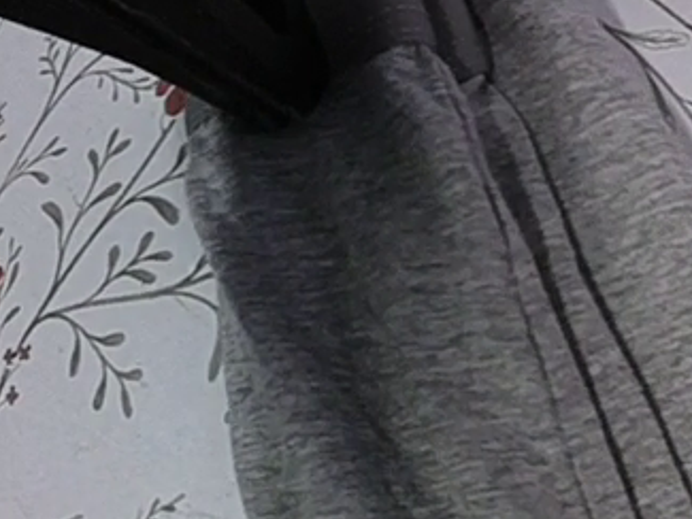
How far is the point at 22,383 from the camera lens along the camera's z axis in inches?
6.60

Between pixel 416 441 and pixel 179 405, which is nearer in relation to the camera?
pixel 416 441

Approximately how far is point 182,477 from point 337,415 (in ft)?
0.157

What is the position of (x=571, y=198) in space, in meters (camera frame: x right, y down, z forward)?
(0.042, -0.012, 0.130)

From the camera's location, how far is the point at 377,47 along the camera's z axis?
5.81 inches

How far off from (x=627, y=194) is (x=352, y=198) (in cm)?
5.1

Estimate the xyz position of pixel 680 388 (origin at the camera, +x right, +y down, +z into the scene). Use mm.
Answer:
(56, 22, 111)

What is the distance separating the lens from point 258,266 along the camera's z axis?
0.139 meters

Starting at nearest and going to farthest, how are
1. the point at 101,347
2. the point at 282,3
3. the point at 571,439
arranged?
the point at 571,439
the point at 282,3
the point at 101,347

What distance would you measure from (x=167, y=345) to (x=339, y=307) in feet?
0.168

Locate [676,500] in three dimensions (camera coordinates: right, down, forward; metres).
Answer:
(0.053, 0.039, 0.104)

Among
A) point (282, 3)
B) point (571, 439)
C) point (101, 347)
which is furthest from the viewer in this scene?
point (101, 347)

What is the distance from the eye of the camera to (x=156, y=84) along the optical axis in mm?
190

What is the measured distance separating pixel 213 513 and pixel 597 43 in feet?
0.416

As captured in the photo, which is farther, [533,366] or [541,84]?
[541,84]

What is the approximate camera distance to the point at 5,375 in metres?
0.170

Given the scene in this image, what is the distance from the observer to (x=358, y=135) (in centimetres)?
14.1

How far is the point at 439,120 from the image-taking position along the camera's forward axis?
13.6 centimetres

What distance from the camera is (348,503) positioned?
0.114 meters

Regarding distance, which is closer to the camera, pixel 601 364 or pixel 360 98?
pixel 601 364

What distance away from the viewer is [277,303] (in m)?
0.134

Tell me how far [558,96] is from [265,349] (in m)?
0.075

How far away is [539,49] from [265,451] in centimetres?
9.7
